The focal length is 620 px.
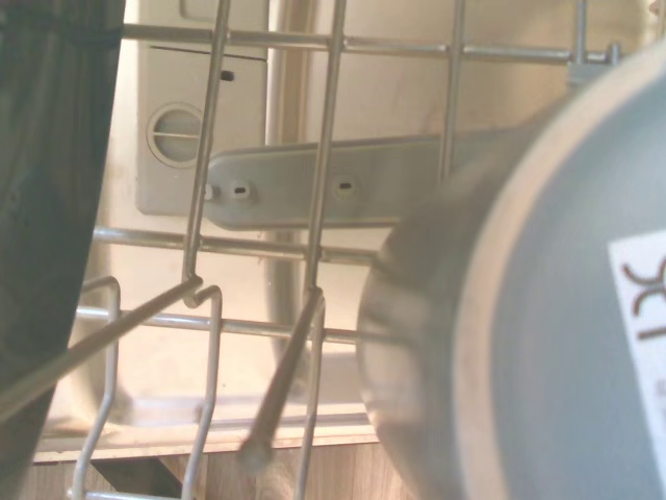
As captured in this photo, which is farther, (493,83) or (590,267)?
(493,83)

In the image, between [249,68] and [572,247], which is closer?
[572,247]

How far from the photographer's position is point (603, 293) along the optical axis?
0.064 metres

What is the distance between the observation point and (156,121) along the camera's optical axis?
0.389 meters

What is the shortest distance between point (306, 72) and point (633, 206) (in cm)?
38.1

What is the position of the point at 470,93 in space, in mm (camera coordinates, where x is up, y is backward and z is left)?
(114, -445, -91)

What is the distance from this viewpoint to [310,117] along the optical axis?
42.7 cm

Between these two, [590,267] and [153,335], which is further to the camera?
[153,335]

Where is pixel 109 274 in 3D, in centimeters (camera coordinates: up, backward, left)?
(-1.3, -40.3, 14.9)

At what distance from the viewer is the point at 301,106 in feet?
1.393

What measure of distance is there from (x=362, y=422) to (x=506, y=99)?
9.92 inches

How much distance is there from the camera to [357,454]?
2.694ft

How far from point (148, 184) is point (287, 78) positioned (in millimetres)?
114

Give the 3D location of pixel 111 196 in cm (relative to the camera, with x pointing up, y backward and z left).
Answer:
(3.7, -40.2, 14.7)

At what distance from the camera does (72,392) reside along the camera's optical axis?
1.266 feet

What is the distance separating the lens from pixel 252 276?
0.423m

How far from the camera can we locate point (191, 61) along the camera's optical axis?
382 millimetres

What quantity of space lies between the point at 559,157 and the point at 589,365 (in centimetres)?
2.1

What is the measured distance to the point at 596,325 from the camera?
0.209ft

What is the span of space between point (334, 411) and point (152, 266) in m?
0.162

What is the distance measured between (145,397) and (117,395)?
0.68 inches
